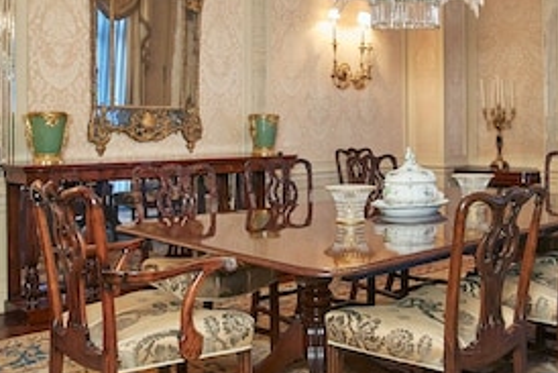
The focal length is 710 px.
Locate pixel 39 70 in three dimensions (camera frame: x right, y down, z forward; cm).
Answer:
(-156, -77, 472)

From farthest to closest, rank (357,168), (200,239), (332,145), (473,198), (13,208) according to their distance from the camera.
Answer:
(332,145)
(357,168)
(13,208)
(200,239)
(473,198)

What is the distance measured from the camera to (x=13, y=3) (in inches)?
179

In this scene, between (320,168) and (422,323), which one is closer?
(422,323)

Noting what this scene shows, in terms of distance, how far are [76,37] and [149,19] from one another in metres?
0.56

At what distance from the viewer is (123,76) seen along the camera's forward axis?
5076mm

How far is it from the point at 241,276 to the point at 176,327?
0.92 meters

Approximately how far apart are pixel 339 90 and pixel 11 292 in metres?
3.33

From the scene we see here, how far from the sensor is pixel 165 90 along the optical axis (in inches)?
208

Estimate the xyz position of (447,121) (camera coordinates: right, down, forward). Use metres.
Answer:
(1.70, -0.66, 6.97)

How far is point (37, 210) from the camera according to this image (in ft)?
7.91

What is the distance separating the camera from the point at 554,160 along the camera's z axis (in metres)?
6.34

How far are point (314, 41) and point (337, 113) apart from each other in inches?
27.5

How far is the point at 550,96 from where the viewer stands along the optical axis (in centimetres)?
619

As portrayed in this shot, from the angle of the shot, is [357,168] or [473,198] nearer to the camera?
[473,198]

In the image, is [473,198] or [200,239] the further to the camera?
[200,239]

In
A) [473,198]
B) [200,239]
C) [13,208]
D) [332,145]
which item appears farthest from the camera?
[332,145]

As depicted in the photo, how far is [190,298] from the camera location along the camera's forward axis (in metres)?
2.28

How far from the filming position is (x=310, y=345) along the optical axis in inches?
98.7

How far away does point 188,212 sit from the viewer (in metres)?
3.51

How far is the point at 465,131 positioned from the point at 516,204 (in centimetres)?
514

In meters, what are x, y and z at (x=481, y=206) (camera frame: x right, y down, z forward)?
(0.98, 0.10, 3.36)

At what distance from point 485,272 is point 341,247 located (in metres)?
0.51
